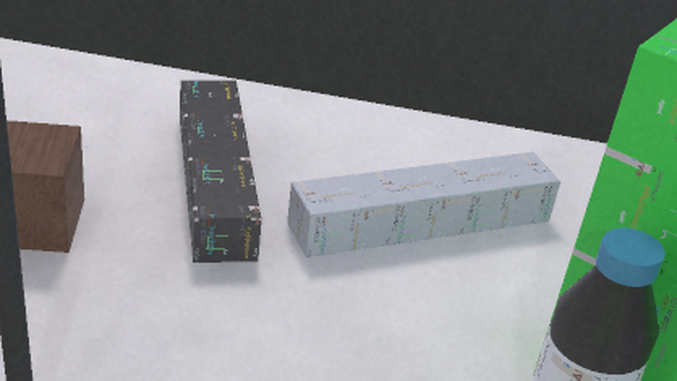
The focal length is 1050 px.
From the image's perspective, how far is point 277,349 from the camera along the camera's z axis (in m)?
0.65

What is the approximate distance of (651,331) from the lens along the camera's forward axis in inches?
20.81

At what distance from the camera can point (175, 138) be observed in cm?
83.6

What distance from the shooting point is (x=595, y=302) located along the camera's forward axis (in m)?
0.52

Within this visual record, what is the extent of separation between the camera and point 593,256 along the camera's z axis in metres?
0.59

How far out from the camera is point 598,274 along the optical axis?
52.5 cm

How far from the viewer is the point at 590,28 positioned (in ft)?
3.43

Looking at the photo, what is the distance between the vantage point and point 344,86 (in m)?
1.12
